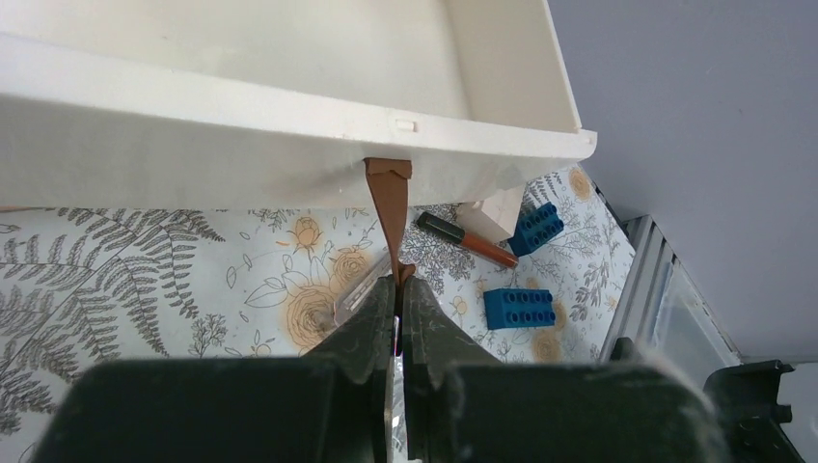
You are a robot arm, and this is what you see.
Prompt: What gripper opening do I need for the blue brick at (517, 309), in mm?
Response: about 31 millimetres

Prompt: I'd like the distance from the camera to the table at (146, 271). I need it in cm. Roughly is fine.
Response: about 21 centimetres

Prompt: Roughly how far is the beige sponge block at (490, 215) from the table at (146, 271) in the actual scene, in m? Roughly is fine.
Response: about 0.24 metres

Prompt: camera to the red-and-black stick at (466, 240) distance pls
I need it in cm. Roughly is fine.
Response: about 34 centimetres

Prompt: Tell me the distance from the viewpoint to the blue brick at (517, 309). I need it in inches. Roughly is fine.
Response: about 13 inches

